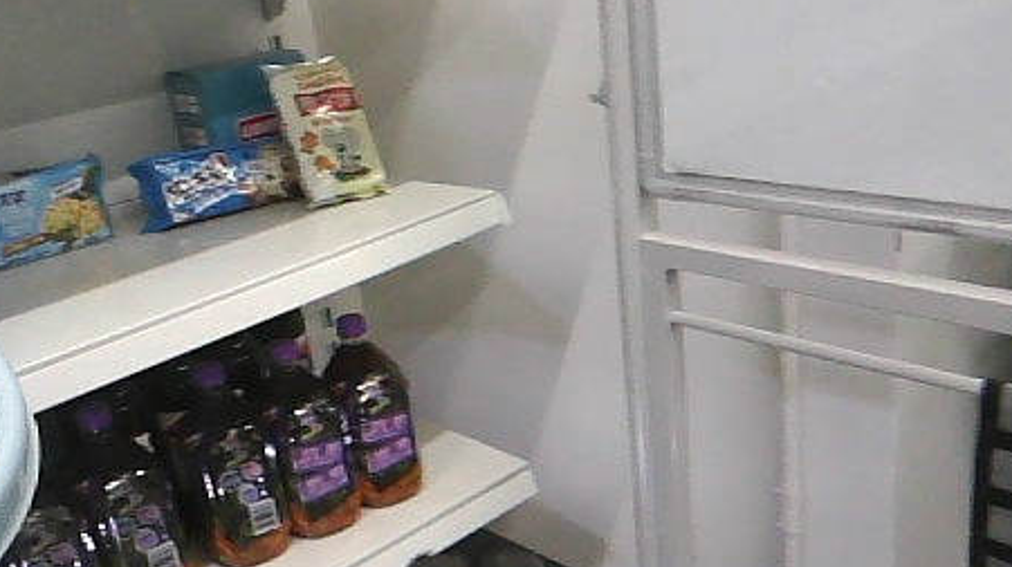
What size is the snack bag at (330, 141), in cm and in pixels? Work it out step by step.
True size ~ 14.4 cm
Edges: (306, 64), (349, 199)
Apparent size = sqrt((349 - 306)**2 + (199 - 64)**2) = 142 px
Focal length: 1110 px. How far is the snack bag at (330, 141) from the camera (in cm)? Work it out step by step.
Depth = focal length * true size / apparent size = 1110 * 14.4 / 142 = 112.6 cm
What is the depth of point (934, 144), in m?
0.615
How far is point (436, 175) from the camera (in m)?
1.363
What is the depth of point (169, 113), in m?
1.288
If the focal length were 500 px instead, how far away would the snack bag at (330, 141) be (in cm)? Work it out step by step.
Depth = focal length * true size / apparent size = 500 * 14.4 / 142 = 50.7 cm
